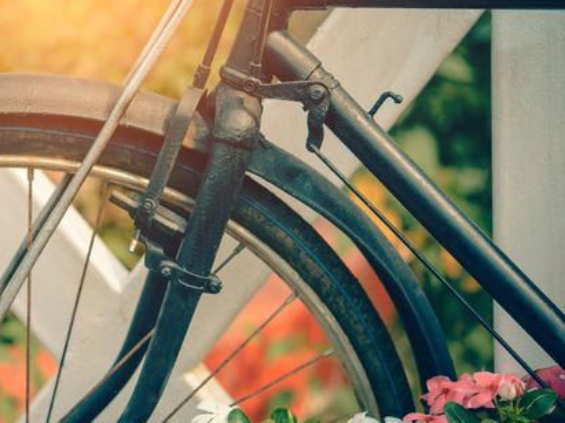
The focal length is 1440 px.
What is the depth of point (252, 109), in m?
1.071
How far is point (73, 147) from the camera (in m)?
1.101
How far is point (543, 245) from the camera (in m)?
1.313
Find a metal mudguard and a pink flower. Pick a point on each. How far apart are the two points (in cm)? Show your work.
Metal mudguard: at (261, 165), depth ≈ 110.3 cm
Pink flower: at (447, 392), depth ≈ 115.7 cm
Offset in the image plane ≈ 23.8 cm
Depth offset = 115.7 - 110.3 = 5.4 cm
Total distance = sqrt(offset in the image plane^2 + depth offset^2) = sqrt(23.8^2 + 5.4^2) = 24.4 cm
